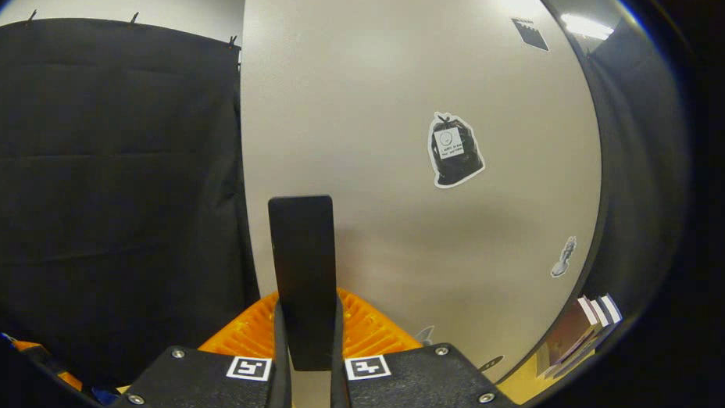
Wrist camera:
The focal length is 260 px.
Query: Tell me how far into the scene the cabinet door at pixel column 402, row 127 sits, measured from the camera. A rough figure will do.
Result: Roughly 18 cm from the viewpoint.
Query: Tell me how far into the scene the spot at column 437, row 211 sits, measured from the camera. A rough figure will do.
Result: Roughly 19 cm from the viewpoint.
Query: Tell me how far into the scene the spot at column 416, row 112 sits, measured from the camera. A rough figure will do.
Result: Roughly 18 cm from the viewpoint.
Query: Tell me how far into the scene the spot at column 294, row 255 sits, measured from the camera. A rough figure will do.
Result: Roughly 14 cm from the viewpoint.
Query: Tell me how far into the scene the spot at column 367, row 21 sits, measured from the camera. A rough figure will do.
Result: Roughly 17 cm from the viewpoint.
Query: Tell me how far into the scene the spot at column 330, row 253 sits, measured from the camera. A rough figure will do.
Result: Roughly 15 cm from the viewpoint.
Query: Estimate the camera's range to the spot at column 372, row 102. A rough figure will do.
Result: Looks like 18 cm.
